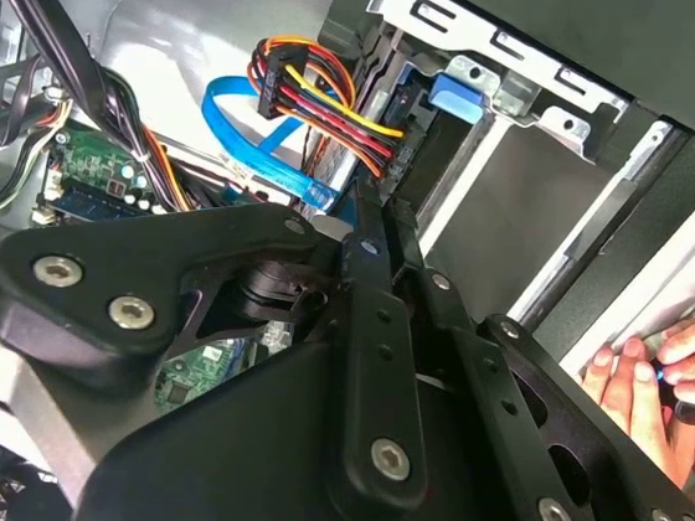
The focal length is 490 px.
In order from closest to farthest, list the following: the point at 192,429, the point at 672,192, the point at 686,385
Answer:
the point at 192,429 < the point at 672,192 < the point at 686,385

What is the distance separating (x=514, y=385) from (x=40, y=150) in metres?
0.320

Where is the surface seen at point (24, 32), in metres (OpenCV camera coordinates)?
(-0.184, -0.129, 0.270)

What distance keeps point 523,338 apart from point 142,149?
7.91 inches

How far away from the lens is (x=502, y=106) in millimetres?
155

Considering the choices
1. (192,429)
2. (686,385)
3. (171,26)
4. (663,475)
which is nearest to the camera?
(192,429)

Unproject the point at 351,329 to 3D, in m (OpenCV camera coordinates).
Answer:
(0.001, 0.012, 0.089)

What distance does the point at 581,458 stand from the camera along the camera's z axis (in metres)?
0.099

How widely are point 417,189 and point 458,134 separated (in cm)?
2.3

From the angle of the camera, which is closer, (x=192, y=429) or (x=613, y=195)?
(x=192, y=429)

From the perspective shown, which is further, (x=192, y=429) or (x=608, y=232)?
(x=608, y=232)

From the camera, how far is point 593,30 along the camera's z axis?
0.130 meters

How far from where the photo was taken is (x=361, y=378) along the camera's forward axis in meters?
0.078

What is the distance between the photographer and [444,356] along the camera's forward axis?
0.105m

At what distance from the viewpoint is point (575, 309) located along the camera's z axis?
0.574 ft

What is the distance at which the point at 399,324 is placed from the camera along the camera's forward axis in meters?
0.095

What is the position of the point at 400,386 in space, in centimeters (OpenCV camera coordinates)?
(0.8, 2.0, 8.0)

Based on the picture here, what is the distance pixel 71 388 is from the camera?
6.8 centimetres

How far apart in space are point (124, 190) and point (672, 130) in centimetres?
28.8

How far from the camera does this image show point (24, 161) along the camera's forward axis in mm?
301

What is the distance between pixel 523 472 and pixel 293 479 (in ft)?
0.112

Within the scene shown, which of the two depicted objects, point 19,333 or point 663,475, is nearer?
point 19,333
